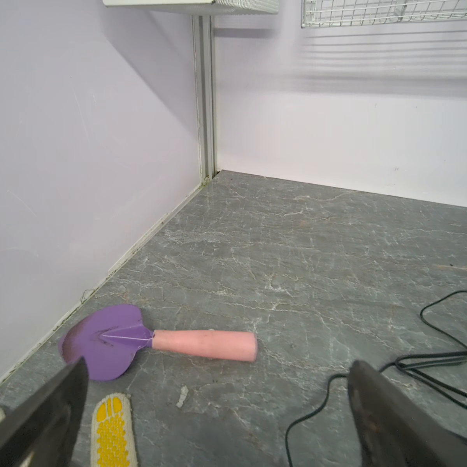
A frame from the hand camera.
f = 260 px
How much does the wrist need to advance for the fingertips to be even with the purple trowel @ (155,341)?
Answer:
About 12.1 centimeters
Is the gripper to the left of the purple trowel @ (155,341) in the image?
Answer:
Nope
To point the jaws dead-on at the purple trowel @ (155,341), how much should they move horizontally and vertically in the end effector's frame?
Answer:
Left 5.0 centimeters, down 11.6 centimeters
